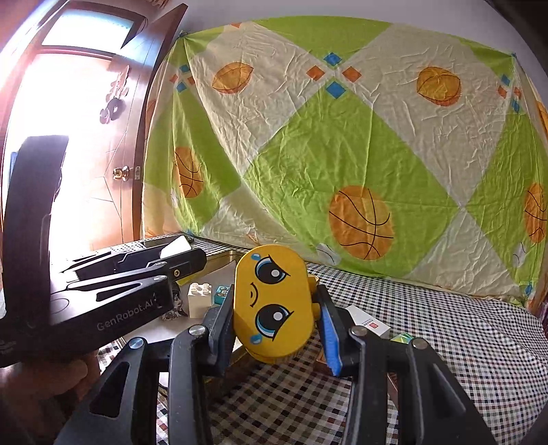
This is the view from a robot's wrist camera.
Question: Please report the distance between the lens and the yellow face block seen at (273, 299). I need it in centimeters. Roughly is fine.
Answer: 10 cm

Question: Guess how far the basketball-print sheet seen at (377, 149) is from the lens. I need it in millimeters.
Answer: 384 mm

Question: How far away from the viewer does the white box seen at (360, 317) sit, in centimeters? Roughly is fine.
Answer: 26 cm

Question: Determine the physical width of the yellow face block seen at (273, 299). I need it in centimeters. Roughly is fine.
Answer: 4 cm

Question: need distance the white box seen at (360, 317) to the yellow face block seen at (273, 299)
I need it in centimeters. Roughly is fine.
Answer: 22 cm

